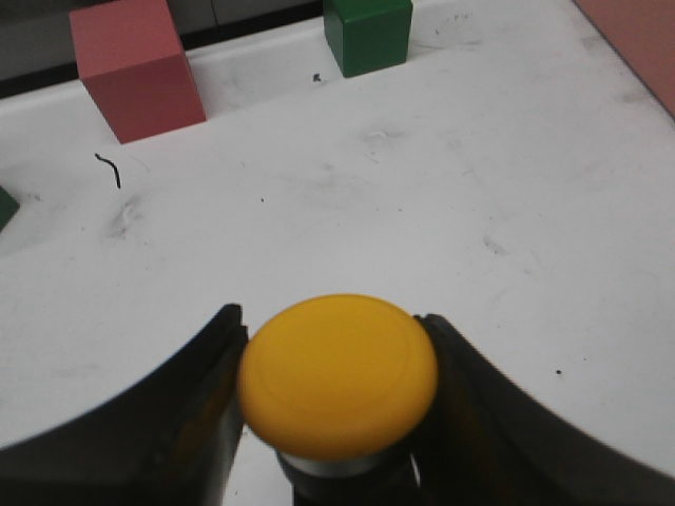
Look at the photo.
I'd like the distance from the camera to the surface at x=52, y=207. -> About 32.6 centimeters.
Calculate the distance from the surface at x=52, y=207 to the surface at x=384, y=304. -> About 29.2 centimeters.
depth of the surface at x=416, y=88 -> About 37.0 centimeters.
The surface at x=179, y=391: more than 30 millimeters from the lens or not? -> Yes.
